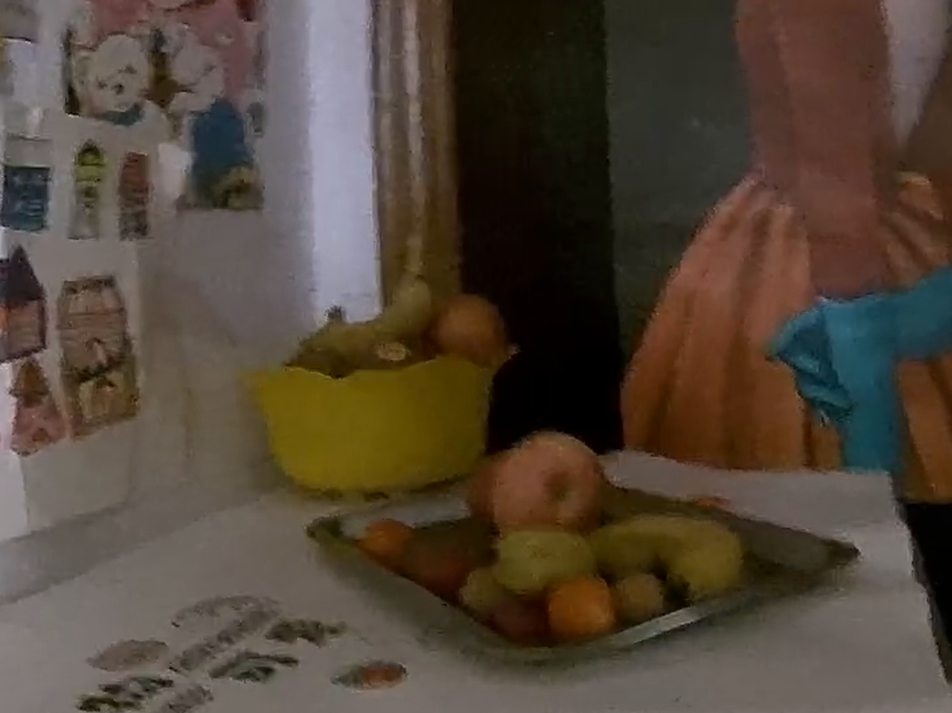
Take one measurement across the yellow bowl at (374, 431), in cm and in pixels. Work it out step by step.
Physical size ≈ 16.7 cm
Edge pixels: (269, 434), (487, 421)
Size in pixels = √((487 - 269)² + (434 - 421)²) = 218 px
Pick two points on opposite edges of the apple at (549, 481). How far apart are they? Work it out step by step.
Physical size ≈ 6.5 cm
Edge pixels: (488, 483), (605, 481)
Size in pixels = √((605 - 488)² + (483 - 481)²) = 117 px
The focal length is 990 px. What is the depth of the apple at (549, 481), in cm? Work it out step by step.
Depth = focal length · physical size / size in pixels = 990 · 6.5 / 117 = 55.0 cm
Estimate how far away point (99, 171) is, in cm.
56.1
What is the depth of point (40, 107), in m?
0.500
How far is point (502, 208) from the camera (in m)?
1.029
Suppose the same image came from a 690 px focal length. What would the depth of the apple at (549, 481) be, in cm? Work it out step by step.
Depth = focal length · physical size / size in pixels = 690 · 6.5 / 117 = 38.3 cm
